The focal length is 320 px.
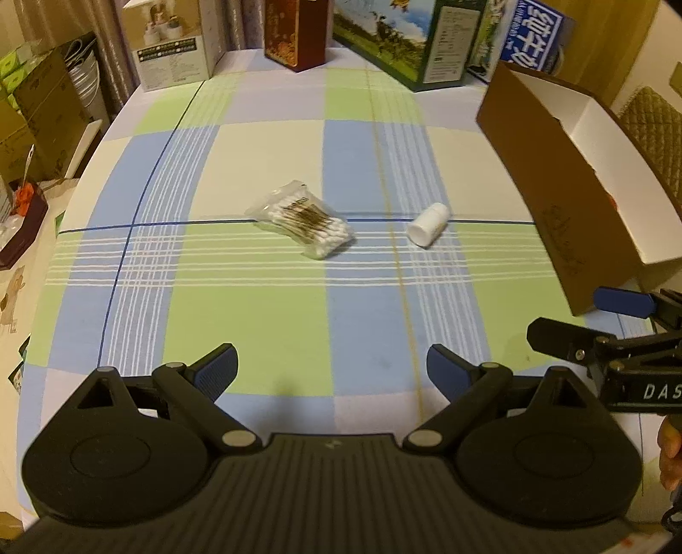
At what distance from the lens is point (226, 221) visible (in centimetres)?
31.7

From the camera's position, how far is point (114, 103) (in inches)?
44.82

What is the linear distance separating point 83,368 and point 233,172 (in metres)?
0.274

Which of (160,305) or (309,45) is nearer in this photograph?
(160,305)

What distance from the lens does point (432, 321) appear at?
0.908 ft

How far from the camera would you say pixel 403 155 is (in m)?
0.380

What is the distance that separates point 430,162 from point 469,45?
0.273 metres

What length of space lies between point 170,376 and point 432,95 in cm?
54.8

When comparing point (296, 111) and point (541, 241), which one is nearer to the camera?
point (541, 241)

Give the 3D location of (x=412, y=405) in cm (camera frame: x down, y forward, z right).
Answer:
(10.9, 23.8, 6.4)

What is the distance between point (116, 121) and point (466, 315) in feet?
1.921

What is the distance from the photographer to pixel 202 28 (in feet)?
1.209

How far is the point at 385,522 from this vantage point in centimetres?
3.9

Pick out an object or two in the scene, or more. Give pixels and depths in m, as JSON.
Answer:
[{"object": "small white bottle", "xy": [427, 224], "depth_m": 0.302}, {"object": "brown box", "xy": [550, 200], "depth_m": 0.306}]

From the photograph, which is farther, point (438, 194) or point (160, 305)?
point (438, 194)

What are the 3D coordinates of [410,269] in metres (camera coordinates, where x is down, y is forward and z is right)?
(-0.003, 0.302, 0.074)

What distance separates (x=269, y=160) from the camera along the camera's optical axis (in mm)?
362

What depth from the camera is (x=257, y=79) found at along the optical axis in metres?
0.459
